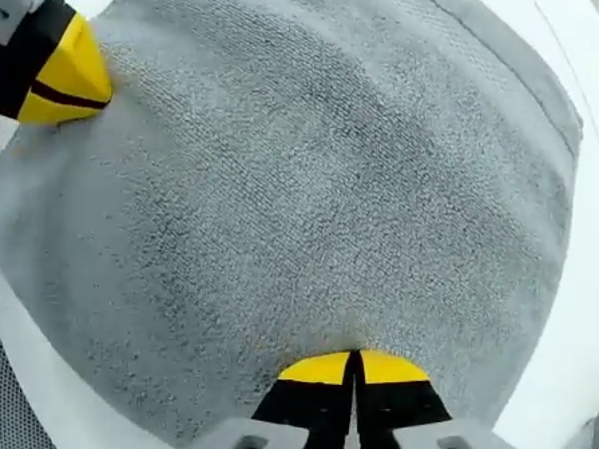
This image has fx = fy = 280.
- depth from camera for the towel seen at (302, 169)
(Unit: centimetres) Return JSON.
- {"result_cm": 11.6}
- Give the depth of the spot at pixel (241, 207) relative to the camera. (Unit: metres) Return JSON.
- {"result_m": 0.112}
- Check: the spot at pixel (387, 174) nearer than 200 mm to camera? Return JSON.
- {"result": true}
